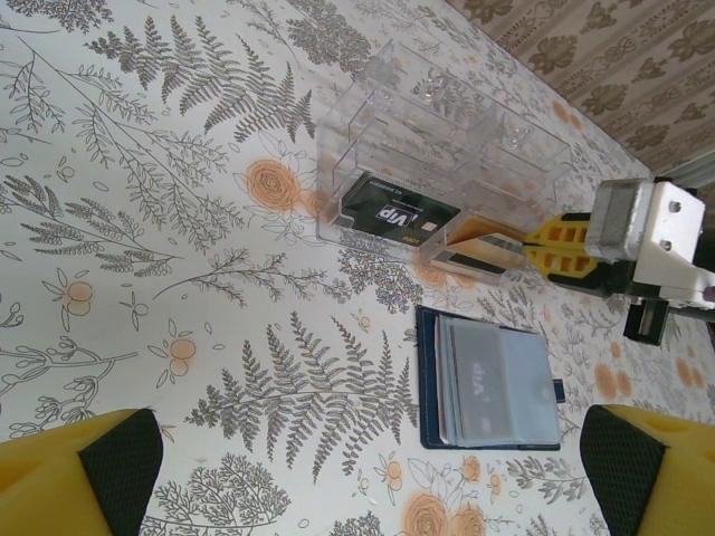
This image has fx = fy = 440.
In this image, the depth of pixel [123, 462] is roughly 82 millimeters.
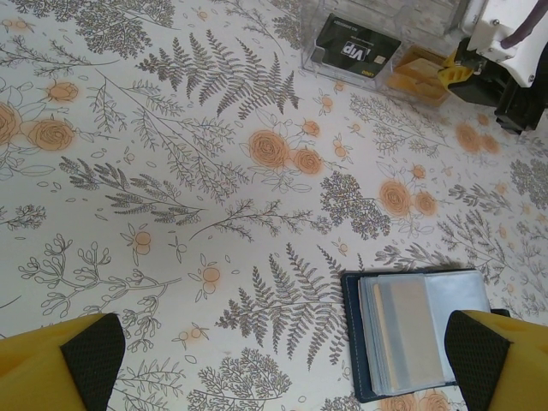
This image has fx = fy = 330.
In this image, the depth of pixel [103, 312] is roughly 224 millimeters.
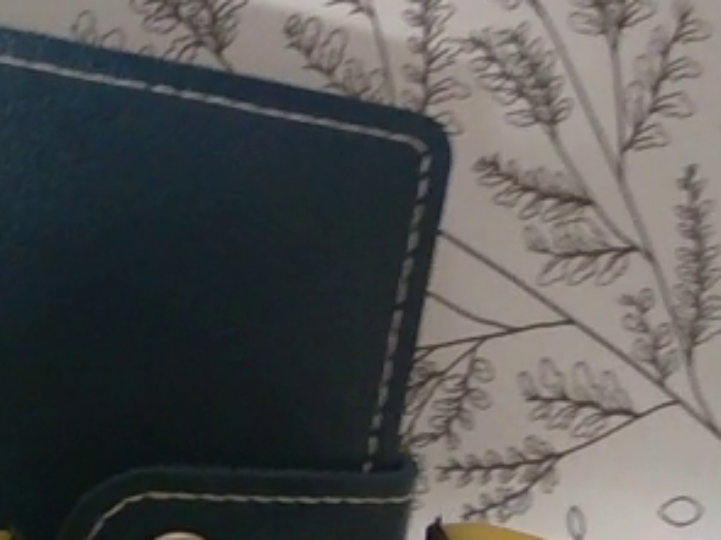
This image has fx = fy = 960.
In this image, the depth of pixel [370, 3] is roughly 122 millimeters.
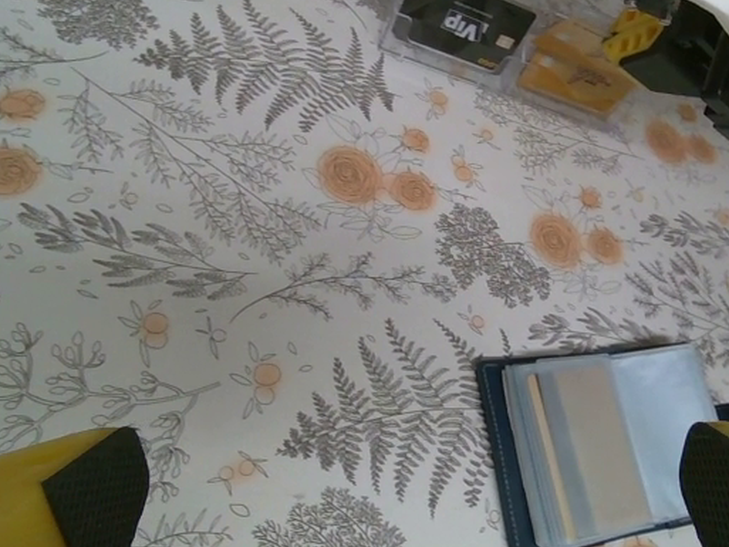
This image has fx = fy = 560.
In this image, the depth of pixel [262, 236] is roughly 303 millimeters.
